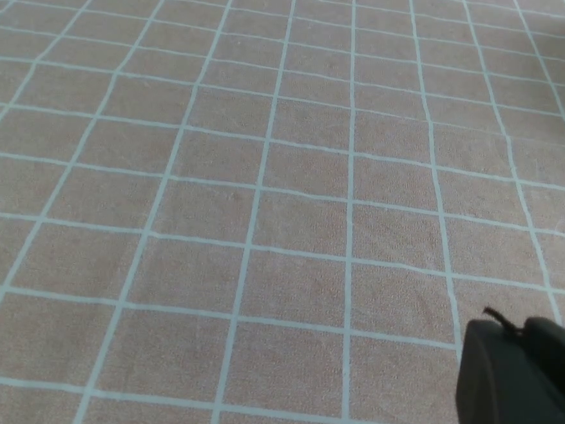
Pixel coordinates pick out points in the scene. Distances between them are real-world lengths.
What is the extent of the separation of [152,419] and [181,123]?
0.184 metres

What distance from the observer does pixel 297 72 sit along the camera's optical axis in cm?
40.3

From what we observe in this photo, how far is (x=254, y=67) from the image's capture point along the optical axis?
401mm

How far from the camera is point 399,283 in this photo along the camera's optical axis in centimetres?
27.4

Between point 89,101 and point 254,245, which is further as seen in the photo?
point 89,101

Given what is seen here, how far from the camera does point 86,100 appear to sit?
0.348 metres

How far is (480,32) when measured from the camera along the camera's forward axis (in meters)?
0.489

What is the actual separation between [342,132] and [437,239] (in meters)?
0.097

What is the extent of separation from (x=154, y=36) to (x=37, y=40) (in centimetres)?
7.7

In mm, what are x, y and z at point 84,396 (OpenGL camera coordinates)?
(-72, -68, -214)

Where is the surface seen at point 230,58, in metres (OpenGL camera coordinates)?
(-0.036, 0.107, -0.405)

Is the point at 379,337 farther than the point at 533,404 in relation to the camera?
Yes

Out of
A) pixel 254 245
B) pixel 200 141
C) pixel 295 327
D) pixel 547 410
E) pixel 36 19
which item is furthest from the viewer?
pixel 36 19

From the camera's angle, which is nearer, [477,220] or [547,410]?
[547,410]

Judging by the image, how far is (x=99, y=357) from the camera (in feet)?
0.742

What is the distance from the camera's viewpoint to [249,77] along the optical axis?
0.391m

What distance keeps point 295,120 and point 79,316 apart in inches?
7.18

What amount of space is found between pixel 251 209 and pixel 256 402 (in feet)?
0.349

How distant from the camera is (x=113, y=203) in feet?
0.946

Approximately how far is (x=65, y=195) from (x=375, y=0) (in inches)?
13.36

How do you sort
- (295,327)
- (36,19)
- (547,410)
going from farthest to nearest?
(36,19)
(295,327)
(547,410)

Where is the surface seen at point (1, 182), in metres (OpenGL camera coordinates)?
(-0.139, 0.015, -0.290)

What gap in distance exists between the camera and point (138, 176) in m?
0.306
